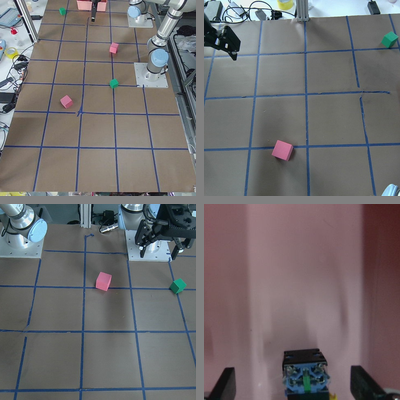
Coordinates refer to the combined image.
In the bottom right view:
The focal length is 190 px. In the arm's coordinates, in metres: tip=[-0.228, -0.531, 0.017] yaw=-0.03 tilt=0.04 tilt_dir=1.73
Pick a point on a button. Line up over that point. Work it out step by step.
Button: at (305, 375)
Spot straight below the gripper: (291, 370)
Error right in the picture ≈ 0.009 m
Error up in the picture ≈ 0.004 m
Picture right, in the arm's axes = (cos(yaw), sin(yaw)) = (cos(-0.03), sin(-0.03)) = (1.000, -0.030)
Picture up, in the arm's axes = (-sin(yaw), cos(yaw)) = (0.030, 1.000)
Move = error right · picture right + error up · picture up = 0.009 · (1.000, -0.030) + 0.004 · (0.030, 1.000) = (0.009, 0.004) m
New position = tip + move = (-0.228, -0.531) + (0.009, 0.004) = (-0.219, -0.527) m
Distance to move = √(0.009² + 0.004²) = 0.010 m
Lined up before moving (within 0.02 m)? 0.010 < 0.02, so yes
